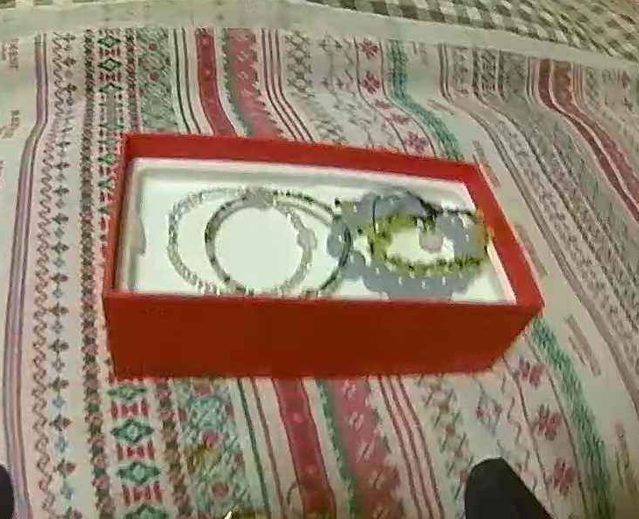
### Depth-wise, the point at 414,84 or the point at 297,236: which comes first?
point at 297,236

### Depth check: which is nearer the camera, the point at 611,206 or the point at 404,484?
point at 404,484

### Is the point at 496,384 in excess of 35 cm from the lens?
No

